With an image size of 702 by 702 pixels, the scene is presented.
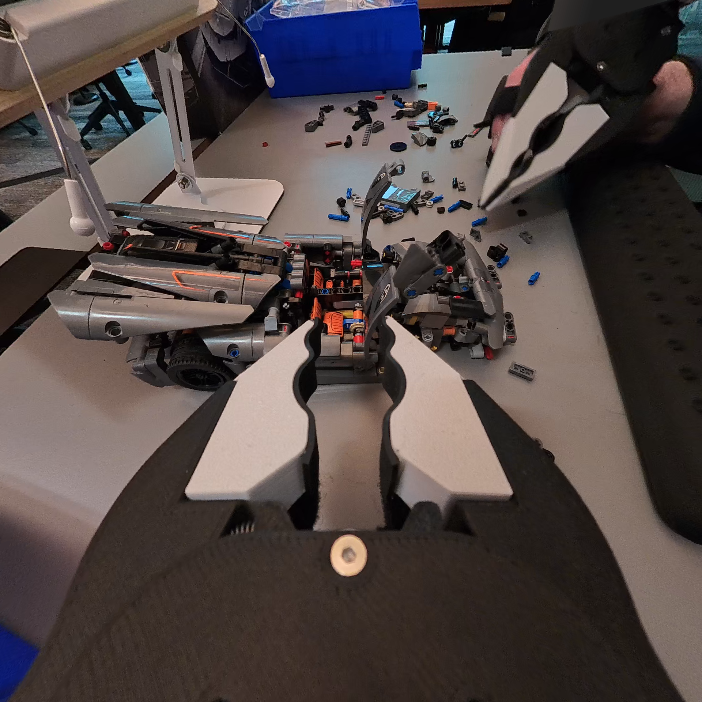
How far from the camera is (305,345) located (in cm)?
11.1

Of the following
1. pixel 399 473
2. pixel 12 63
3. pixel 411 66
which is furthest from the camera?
pixel 411 66

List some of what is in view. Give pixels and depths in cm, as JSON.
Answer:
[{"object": "black dotted mat", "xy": [645, 304], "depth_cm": 21.3}, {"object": "white table", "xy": [114, 418], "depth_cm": 22.1}, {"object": "blue bin", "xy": [334, 41], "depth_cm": 48.8}, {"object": "raised dark door panel", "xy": [374, 190], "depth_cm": 20.9}]

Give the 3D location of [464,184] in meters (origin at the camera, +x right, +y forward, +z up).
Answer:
(0.133, 0.346, 0.196)

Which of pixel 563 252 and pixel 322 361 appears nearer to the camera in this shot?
pixel 322 361

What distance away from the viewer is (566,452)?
7.19 inches

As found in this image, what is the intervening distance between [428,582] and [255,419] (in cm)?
5.4

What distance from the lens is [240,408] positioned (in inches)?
3.28

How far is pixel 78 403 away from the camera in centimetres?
23.1

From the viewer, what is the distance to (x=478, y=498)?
6.2 cm

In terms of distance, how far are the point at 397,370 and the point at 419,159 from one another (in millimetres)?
404

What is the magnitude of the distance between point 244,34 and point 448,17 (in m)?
1.374

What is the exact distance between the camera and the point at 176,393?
22.8 cm

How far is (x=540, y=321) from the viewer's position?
237 mm

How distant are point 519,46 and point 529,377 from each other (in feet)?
6.503

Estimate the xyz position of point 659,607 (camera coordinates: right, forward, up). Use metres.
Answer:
(0.148, 0.141, -0.123)

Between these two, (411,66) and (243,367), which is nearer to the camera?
(243,367)

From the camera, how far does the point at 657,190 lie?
28.4 cm
